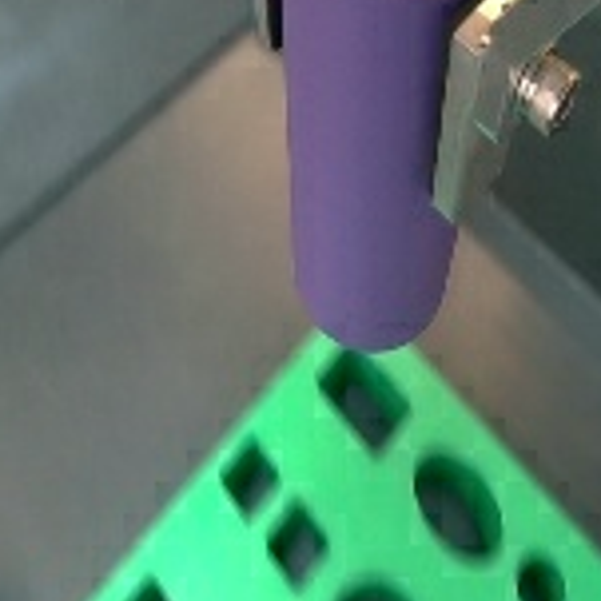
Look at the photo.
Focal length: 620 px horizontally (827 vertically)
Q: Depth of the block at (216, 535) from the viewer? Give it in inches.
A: About 14.0 inches
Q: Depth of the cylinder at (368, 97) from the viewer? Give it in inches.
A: About 5.0 inches
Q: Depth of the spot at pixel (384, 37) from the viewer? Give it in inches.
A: About 4.6 inches
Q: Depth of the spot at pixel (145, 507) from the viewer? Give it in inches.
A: About 16.3 inches
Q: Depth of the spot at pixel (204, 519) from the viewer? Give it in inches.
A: About 14.2 inches
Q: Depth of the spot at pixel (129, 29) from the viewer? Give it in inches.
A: About 20.3 inches
